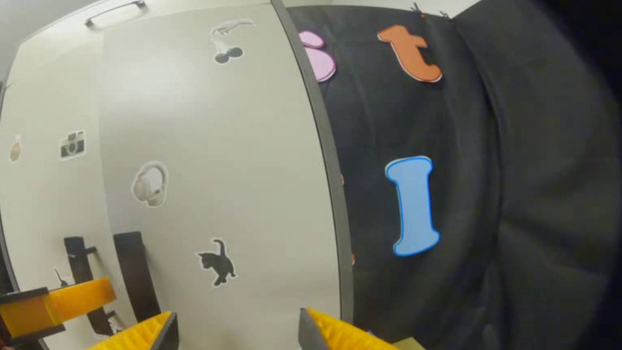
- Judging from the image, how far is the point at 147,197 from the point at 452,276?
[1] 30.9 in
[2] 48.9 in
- 1
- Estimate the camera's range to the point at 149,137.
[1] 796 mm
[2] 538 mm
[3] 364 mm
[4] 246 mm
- 4
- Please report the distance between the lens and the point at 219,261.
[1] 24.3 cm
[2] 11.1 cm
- 1
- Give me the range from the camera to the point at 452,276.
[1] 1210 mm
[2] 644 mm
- 2
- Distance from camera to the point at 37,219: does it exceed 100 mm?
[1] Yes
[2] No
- 1
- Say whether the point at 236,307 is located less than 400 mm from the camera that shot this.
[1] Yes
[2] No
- 1
